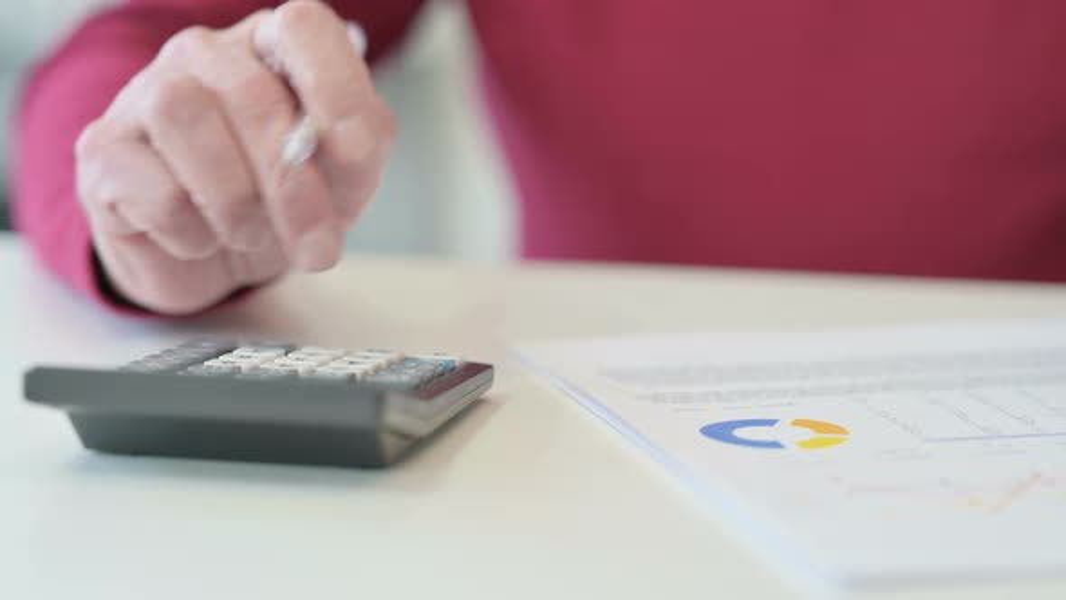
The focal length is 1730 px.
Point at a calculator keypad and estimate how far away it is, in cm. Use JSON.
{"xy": [302, 364], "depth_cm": 63.0}
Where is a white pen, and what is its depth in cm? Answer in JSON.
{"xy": [306, 123], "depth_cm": 72.1}
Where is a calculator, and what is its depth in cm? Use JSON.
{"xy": [262, 402], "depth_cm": 56.4}
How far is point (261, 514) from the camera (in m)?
0.556
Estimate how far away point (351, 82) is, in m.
0.729
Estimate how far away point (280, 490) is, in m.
0.574
